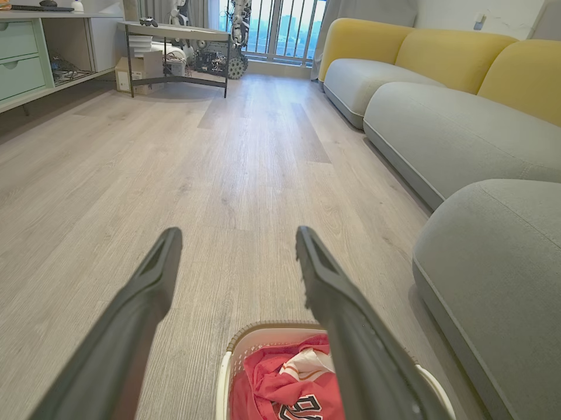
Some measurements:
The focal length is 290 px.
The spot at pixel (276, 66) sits 348.0 cm from the camera.
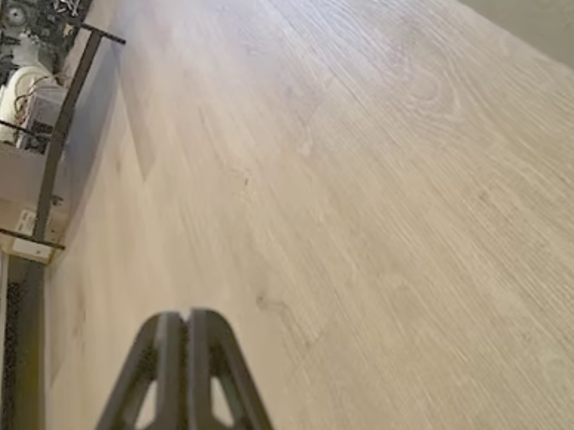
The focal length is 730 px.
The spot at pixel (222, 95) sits 148.3 cm from the camera.
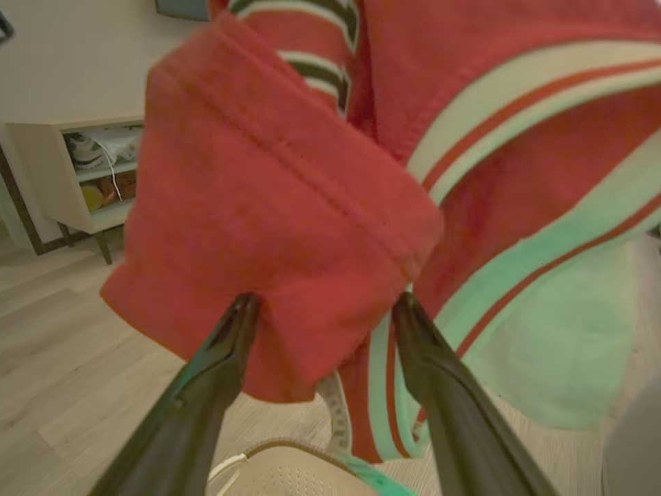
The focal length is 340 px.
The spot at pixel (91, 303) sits 108.7 cm from the camera.
